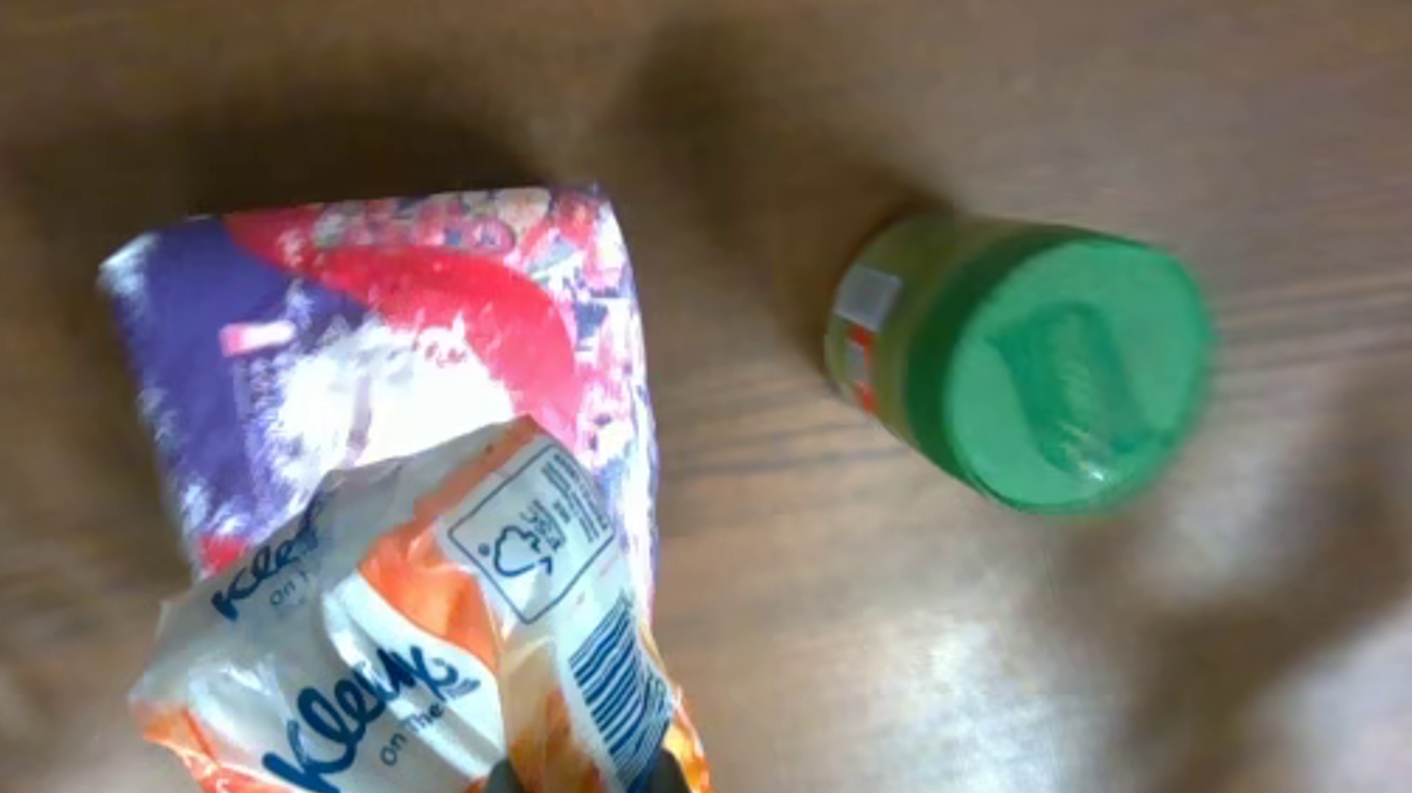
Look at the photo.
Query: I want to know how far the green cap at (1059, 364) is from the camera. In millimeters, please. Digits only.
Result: 209
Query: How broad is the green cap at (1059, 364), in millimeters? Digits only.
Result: 70
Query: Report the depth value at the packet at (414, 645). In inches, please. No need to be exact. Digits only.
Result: 4
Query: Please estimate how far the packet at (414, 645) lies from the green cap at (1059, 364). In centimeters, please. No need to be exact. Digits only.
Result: 18
